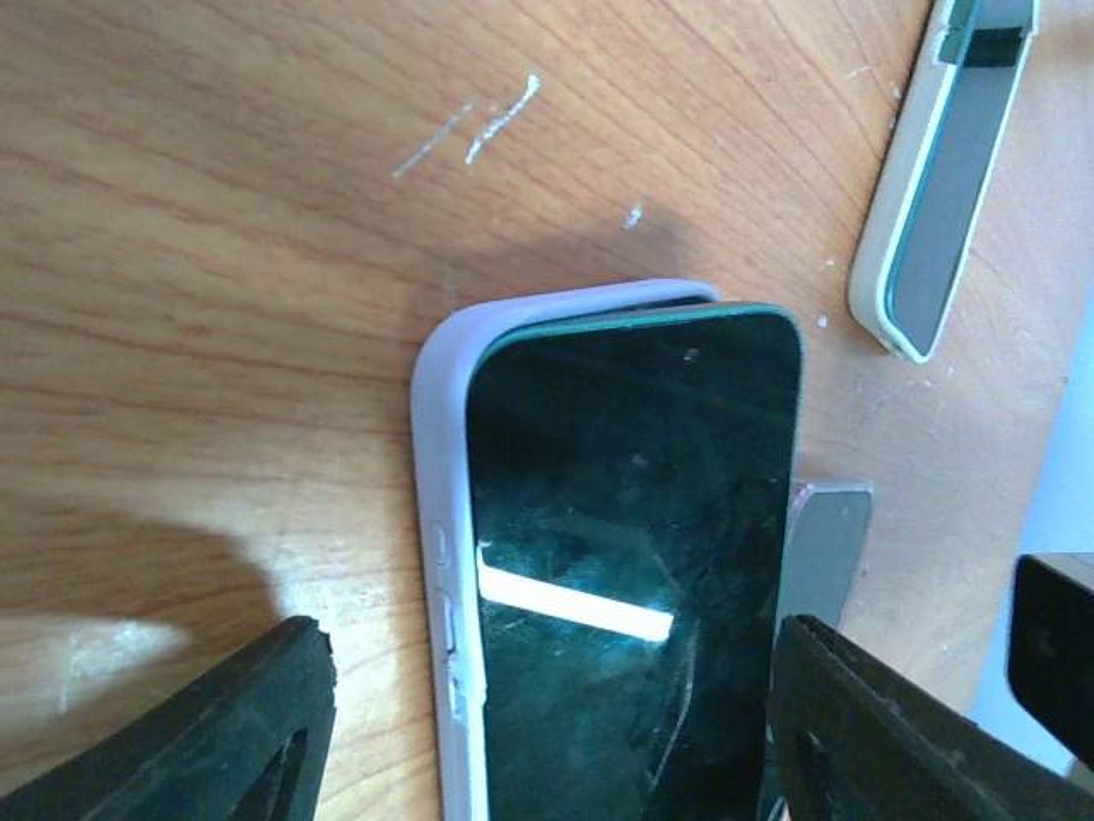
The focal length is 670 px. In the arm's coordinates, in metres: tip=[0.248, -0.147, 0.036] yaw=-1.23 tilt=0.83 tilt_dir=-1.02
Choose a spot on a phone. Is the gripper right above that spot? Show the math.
Phone: at (605, 448)
Going straight down, the gripper lands at: (485, 619)
Error right in the image ≈ 0.022 m
Error up in the image ≈ 0.023 m
Image right, in the arm's axes = (cos(yaw), sin(yaw)) = (cos(-1.23), sin(-1.23)) = (0.334, -0.942)
Image up, in the arm's axes = (-sin(yaw), cos(yaw)) = (0.942, 0.334)
Move = error right · image right + error up · image up = 0.022 · (0.334, -0.942) + 0.023 · (0.942, 0.334) = (0.029, -0.013) m
Goal = tip + move = (0.248, -0.147) + (0.029, -0.013) = (0.277, -0.160) m
Length of the move = √(0.029² + (-0.013)²) = 0.032 m
Lined up (within 0.02 m)? 0.032 ≥ 0.02, so no
